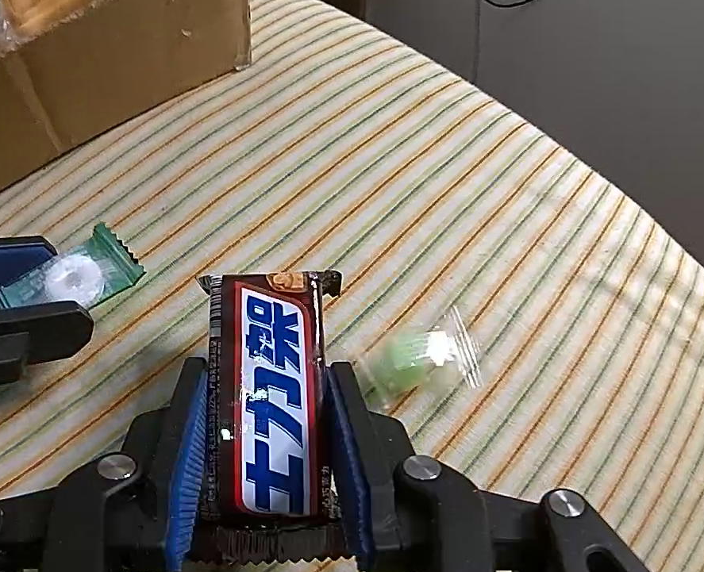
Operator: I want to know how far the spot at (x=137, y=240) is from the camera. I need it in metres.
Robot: The spot at (x=137, y=240) is at a depth of 0.157 m.
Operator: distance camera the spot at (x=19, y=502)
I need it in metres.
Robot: The photo places the spot at (x=19, y=502) at a depth of 0.064 m.
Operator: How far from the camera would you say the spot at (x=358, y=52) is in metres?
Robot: The camera's distance to the spot at (x=358, y=52) comes out to 0.217 m.
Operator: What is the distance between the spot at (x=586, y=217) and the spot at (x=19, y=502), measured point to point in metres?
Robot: Measured point to point, the spot at (x=586, y=217) and the spot at (x=19, y=502) are 0.203 m apart.
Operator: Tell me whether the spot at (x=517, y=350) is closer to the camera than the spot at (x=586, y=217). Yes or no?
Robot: Yes
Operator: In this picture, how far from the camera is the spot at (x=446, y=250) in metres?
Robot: Seen from the camera, the spot at (x=446, y=250) lies at a depth of 0.168 m.
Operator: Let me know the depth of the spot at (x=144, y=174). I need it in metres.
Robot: The spot at (x=144, y=174) has a depth from the camera of 0.171 m.
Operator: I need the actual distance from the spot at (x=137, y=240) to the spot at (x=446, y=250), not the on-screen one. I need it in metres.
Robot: In the real scene, the spot at (x=137, y=240) and the spot at (x=446, y=250) are separated by 0.107 m, point to point.
